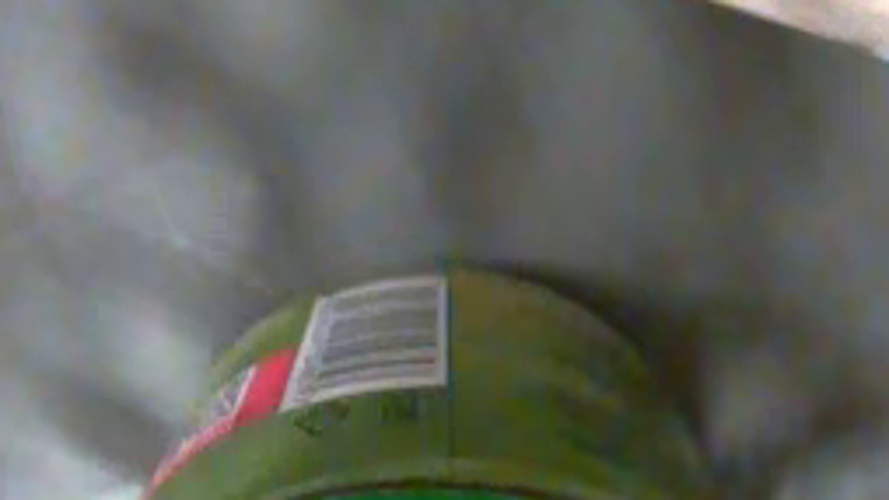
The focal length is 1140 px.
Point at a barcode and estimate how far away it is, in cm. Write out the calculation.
Location: (376, 340)
Edge pixels: (300, 351), (446, 329)
Apparent size = √((446 - 300)² + (351 - 329)²) = 148 px
Actual size ≈ 1.5 cm
Distance = focal length · actual size / apparent size = 1140 · 1.5 / 148 = 11.6 cm
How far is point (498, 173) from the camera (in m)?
0.14
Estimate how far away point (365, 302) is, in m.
0.13
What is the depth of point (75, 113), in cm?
13.5
